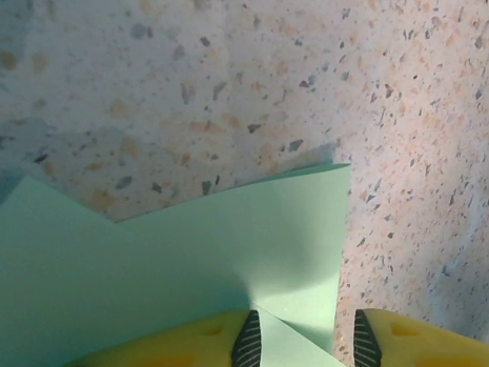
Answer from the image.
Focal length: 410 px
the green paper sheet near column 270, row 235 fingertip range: 24 mm
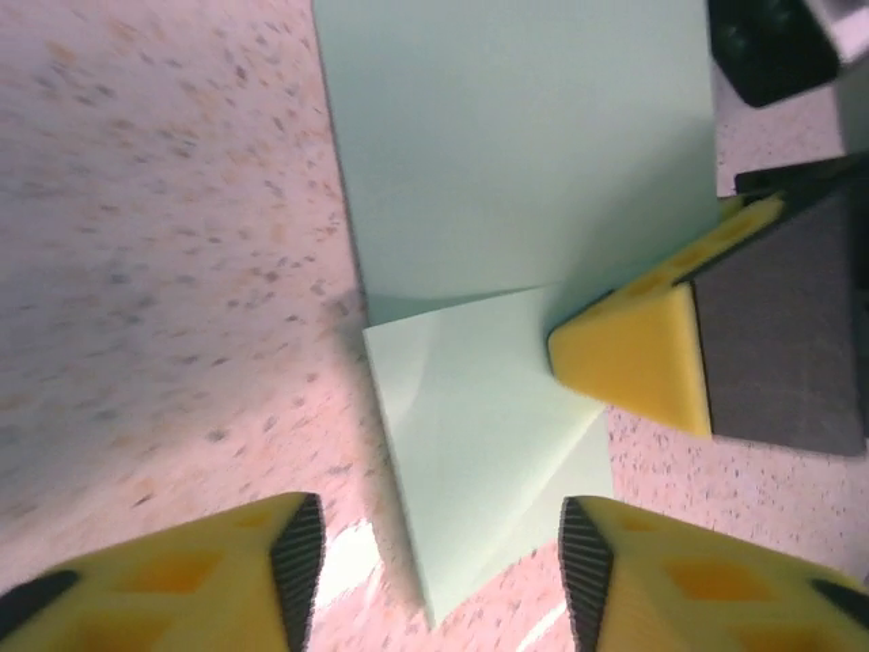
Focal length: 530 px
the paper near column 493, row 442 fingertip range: 76 mm
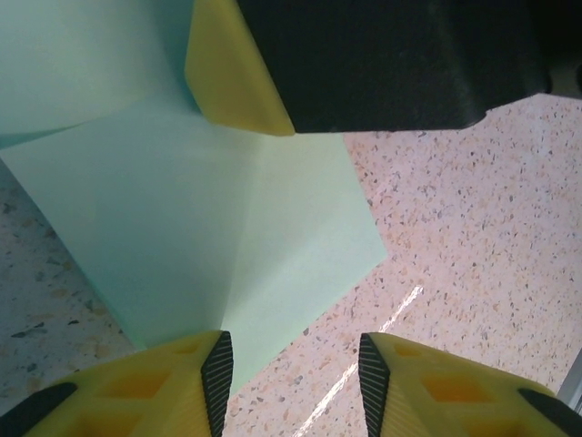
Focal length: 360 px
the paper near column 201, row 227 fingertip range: 45 mm
